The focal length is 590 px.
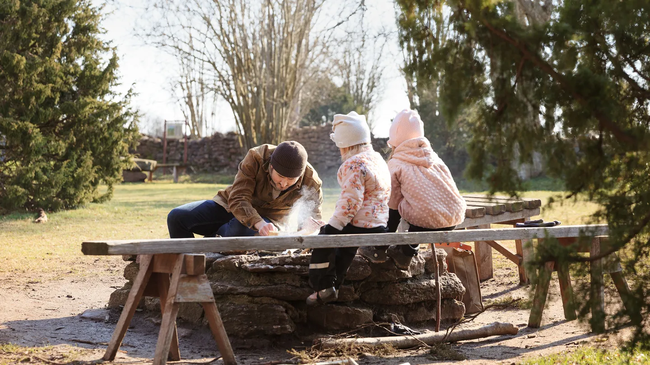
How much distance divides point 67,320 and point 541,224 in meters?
3.94

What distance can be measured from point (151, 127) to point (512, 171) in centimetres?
5285

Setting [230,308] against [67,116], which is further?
[67,116]

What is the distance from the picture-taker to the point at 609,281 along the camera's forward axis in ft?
16.9

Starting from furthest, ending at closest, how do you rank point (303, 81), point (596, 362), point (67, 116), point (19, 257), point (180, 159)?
point (180, 159) → point (303, 81) → point (67, 116) → point (19, 257) → point (596, 362)

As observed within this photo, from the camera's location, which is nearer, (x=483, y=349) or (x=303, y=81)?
(x=483, y=349)

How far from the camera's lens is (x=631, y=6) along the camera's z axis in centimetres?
267

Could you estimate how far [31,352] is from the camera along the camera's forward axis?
11.9 feet

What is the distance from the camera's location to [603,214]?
2912 millimetres

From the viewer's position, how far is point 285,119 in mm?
21969

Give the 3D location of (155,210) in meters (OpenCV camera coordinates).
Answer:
(-3.62, 0.60, 12.73)

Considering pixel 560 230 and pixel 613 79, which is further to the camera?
pixel 560 230

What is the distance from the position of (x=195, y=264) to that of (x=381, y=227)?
146 centimetres

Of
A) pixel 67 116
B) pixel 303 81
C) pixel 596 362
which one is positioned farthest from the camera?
pixel 303 81

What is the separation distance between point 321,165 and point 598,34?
70.3ft

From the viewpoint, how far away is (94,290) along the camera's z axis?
596 centimetres

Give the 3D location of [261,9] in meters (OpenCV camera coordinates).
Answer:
(-2.10, -5.74, 19.64)

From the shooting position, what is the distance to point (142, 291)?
3.55m

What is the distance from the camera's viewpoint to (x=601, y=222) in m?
3.02

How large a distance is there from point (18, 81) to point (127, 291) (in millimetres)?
7705

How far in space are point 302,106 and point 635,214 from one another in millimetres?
32989

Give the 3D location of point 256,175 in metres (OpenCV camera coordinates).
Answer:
(-0.59, -0.06, 5.09)

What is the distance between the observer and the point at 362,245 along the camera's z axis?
3787mm
